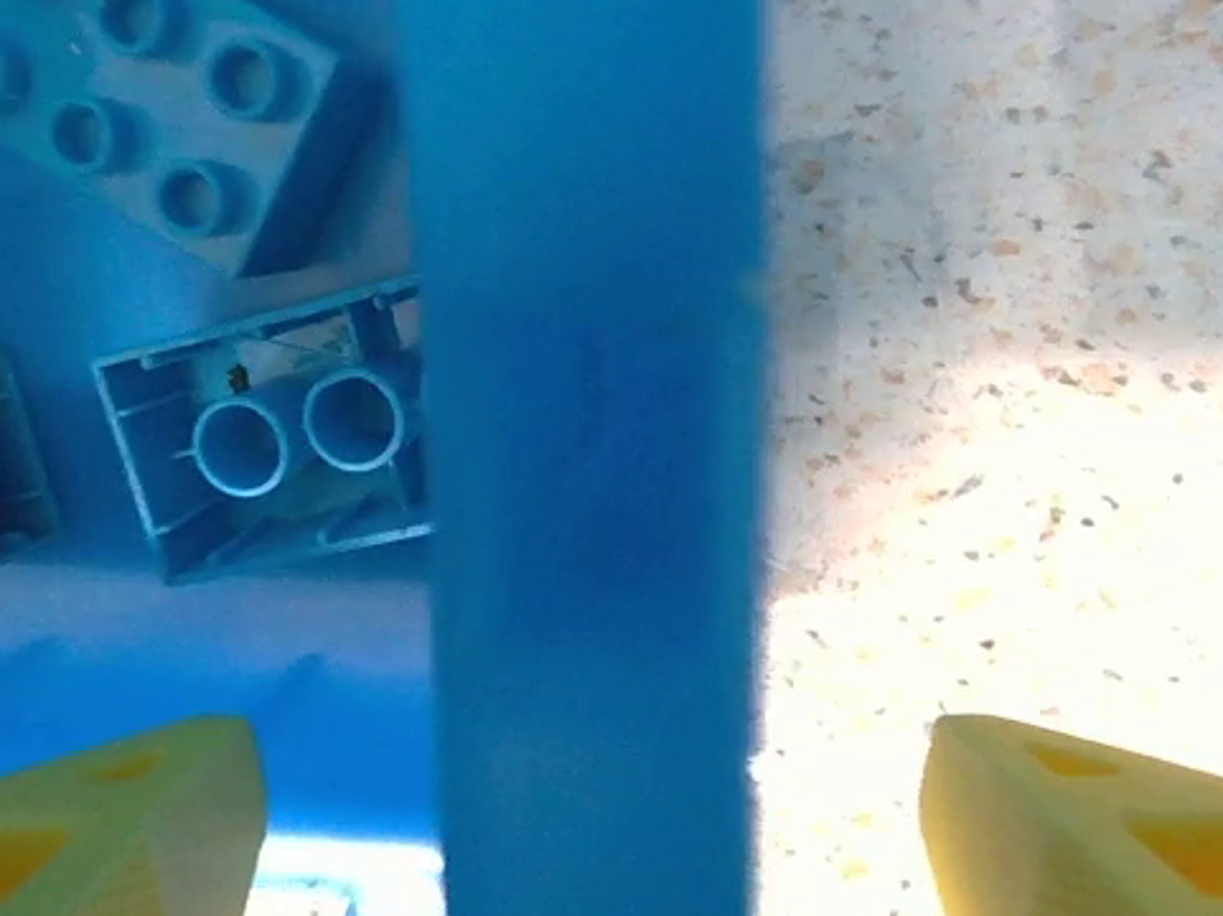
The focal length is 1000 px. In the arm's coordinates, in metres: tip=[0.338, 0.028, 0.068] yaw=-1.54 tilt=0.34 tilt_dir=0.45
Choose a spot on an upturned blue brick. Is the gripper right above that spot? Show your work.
Upturned blue brick: at (280, 449)
Spot straight below the gripper: (642, 568)
Error right in the picture: about -0.049 m
Error up in the picture: about 0.021 m
Picture right, in the arm's axes = (cos(yaw), sin(yaw)) = (cos(-1.54), sin(-1.54)) = (0.031, -1.000)
Picture up, in the arm's axes = (-sin(yaw), cos(yaw)) = (1.000, 0.031)
Move = error right * picture right + error up * picture up = -0.049 * (0.031, -1.000) + 0.021 * (1.000, 0.031) = (0.019, 0.050) m
New position = tip + move = (0.338, 0.028) + (0.019, 0.050) = (0.357, 0.078) m
Length of the move = sqrt(0.019^2 + 0.050^2) = 0.053 m
Lined up (within 0.02 m)? 0.053 >= 0.02, so no
